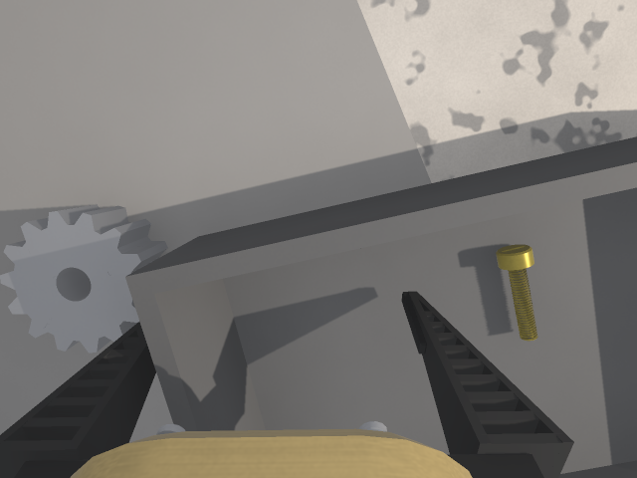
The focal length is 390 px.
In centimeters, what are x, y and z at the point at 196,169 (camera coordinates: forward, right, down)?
(14.2, -4.4, -2.5)

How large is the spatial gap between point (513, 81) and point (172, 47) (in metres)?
0.117

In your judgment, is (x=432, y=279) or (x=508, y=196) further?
(x=432, y=279)

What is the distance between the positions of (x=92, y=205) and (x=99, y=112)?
0.033 m

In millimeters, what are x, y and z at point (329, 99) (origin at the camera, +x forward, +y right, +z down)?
(136, 4, -48)

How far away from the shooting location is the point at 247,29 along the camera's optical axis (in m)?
0.133

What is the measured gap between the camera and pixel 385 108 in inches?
5.38

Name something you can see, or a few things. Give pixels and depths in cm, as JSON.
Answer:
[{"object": "bolt", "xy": [520, 286], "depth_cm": 13.6}, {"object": "bin", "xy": [356, 325], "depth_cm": 14.8}, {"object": "gear", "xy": [70, 288], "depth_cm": 13.4}]

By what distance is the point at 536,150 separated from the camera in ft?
0.456

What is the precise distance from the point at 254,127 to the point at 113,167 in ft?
0.174

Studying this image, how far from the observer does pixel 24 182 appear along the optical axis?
144 mm

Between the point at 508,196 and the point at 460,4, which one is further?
the point at 460,4

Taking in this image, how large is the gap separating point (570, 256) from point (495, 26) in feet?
0.276

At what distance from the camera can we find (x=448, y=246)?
142 mm

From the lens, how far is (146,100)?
0.452 ft

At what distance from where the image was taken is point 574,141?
0.138m

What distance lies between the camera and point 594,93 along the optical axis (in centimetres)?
13.5

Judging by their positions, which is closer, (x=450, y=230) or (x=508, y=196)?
(x=508, y=196)
